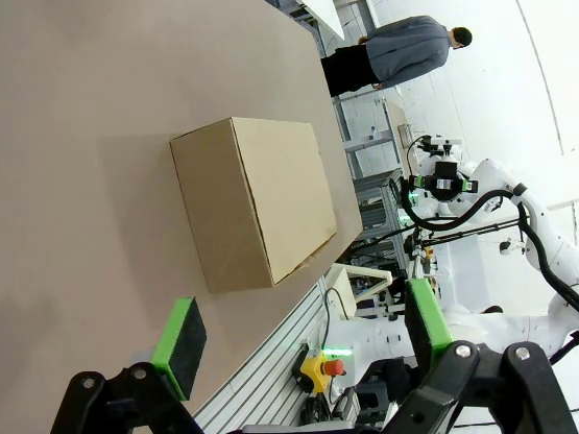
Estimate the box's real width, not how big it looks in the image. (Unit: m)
about 0.185 metres
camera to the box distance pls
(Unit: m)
about 0.402 metres
